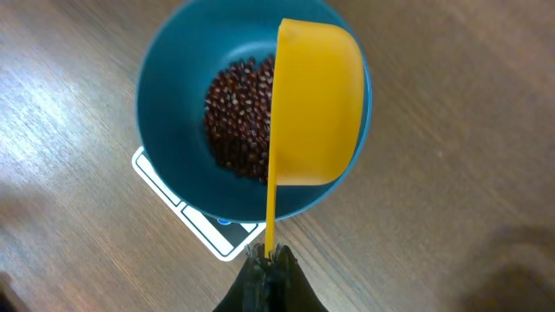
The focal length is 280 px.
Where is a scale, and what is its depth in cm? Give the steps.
Location: (224, 235)
Endpoints: (143, 179), (247, 244)
Apparent size = √((247 − 143)² + (244 − 179)²) = 123 px
Real size ≈ 13.2 cm
Depth = focal length × real size / apparent size = 280 × 13.2 / 123 = 30.0 cm
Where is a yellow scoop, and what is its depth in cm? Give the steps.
Location: (318, 72)
Endpoints: (270, 137), (356, 143)
Apparent size = √((356 − 270)² + (143 − 137)²) = 86 px
Real size ≈ 3.0 cm
Depth = focal length × real size / apparent size = 280 × 3.0 / 86 = 9.8 cm
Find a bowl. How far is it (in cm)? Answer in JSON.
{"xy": [218, 31], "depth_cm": 23.0}
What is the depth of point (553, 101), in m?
0.261
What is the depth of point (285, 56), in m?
0.091
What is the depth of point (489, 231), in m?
0.270
